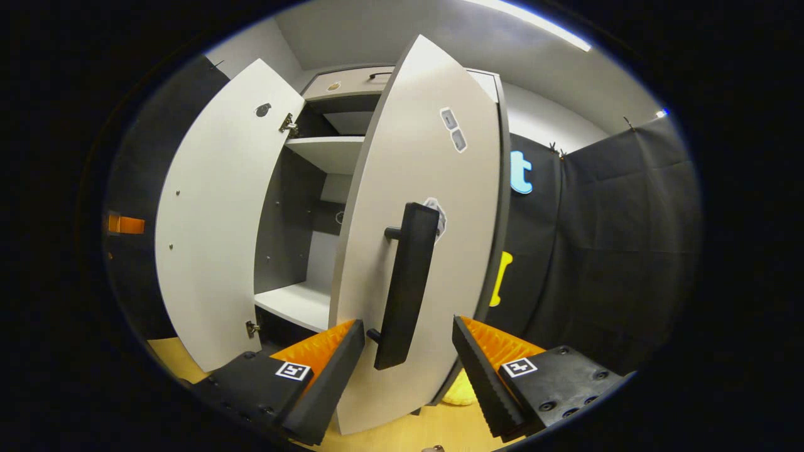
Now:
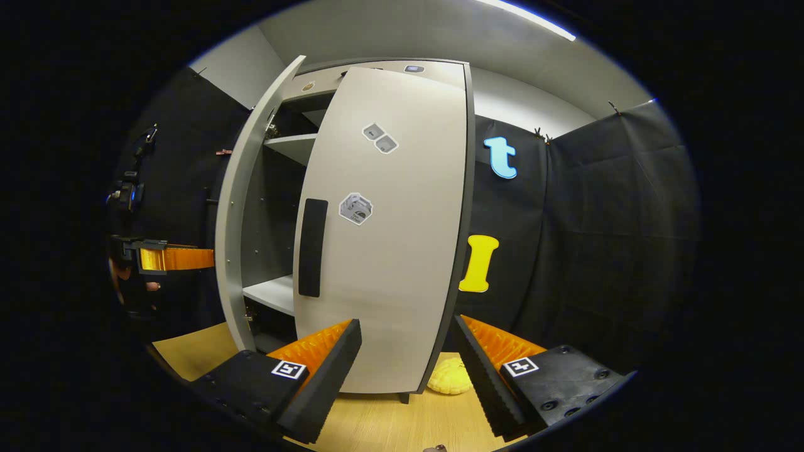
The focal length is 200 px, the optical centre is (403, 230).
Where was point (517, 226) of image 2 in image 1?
[531, 241]
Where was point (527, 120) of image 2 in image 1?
[542, 134]
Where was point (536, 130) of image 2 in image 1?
[551, 145]
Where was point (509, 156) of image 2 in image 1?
[525, 170]
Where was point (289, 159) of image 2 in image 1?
[307, 162]
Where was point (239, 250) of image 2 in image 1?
[251, 255]
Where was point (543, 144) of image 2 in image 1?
[558, 159]
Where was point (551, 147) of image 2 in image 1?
[565, 163]
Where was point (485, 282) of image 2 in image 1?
[497, 297]
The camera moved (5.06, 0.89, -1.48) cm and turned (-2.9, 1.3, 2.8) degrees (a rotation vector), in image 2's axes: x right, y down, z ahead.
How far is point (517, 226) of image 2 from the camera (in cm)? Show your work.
Match in image 1: (531, 241)
Lens distortion: too large to triangulate
Depth ≈ 92.4 cm
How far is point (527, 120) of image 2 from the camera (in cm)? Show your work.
Match in image 1: (542, 134)
Lens distortion: too large to triangulate
Depth ≈ 97.9 cm
